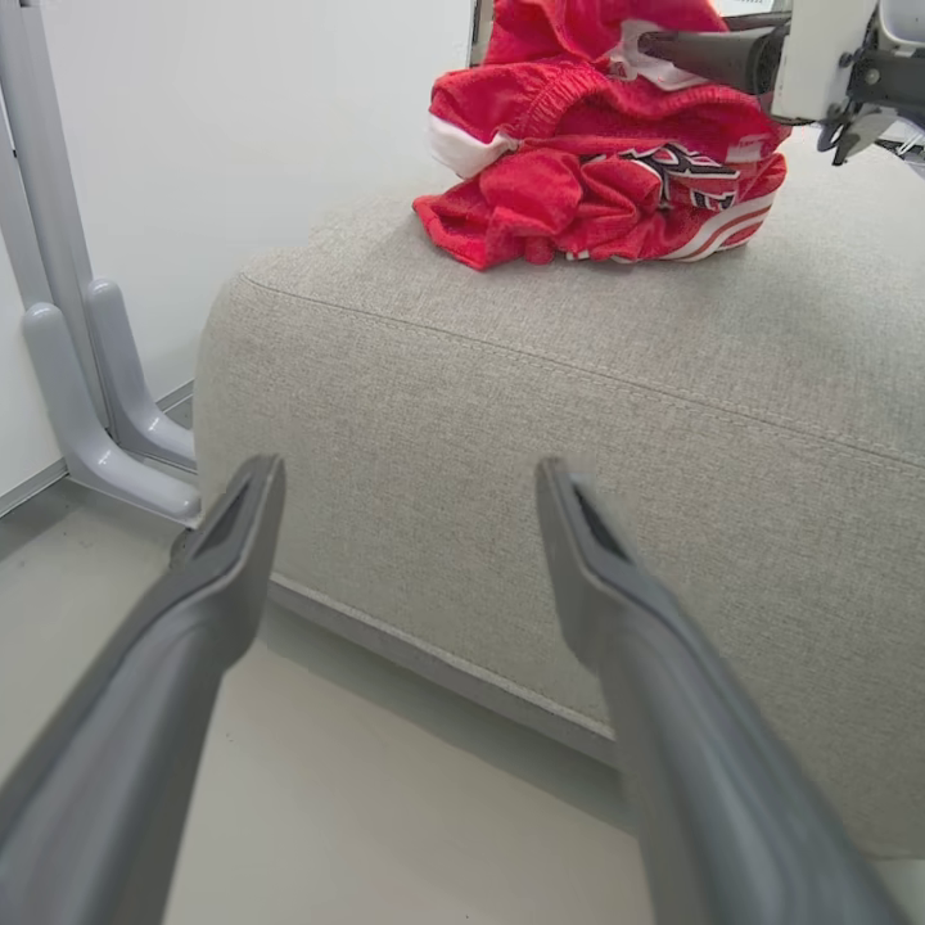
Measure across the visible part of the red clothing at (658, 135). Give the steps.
True span ≈ 18.3 cm
Edge pixels: (431, 135), (788, 135)
Apparent span = 788 − 431 = 357 px
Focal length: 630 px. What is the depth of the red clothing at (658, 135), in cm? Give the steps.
Depth = focal length × true span ÷ apparent span = 630 × 18.3 ÷ 357 = 32.3 cm
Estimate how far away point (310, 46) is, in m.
0.752
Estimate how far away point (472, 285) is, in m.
0.347
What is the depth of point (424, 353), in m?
0.334
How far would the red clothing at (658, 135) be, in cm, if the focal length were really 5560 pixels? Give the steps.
Depth = focal length × true span ÷ apparent span = 5560 × 18.3 ÷ 357 = 285.0 cm
